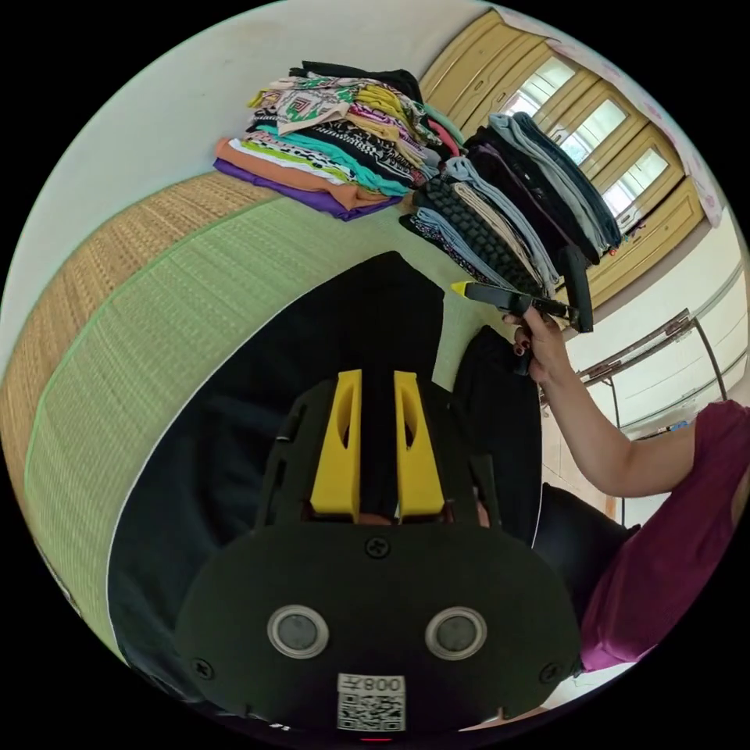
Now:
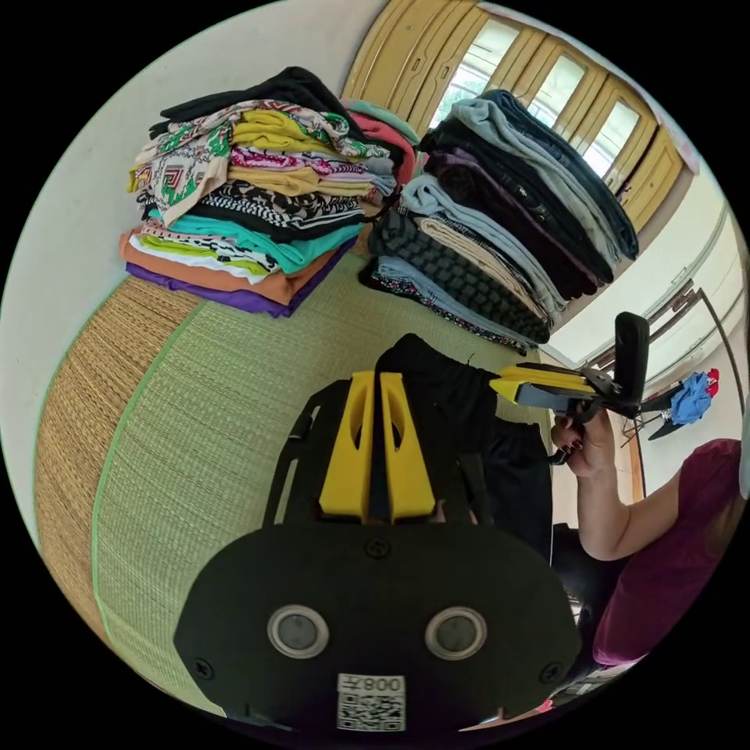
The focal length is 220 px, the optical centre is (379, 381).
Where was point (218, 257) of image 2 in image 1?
[312, 164]
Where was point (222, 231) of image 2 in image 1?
[322, 148]
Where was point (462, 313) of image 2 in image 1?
[474, 260]
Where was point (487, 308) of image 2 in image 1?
[493, 258]
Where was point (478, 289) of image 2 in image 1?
[488, 240]
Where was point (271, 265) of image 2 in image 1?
[351, 176]
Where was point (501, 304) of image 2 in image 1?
[504, 256]
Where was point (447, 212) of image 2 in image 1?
[474, 183]
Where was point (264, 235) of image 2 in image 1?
[353, 158]
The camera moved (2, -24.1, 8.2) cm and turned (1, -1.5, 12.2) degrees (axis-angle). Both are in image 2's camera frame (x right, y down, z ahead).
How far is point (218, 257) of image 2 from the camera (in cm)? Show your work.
Same point in image 1: (312, 164)
Lens distortion: too large to triangulate
Estimated depth ~ 26.6 cm
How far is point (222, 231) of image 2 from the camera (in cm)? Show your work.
Same point in image 1: (322, 148)
Lens distortion: too large to triangulate
Estimated depth ~ 23.7 cm
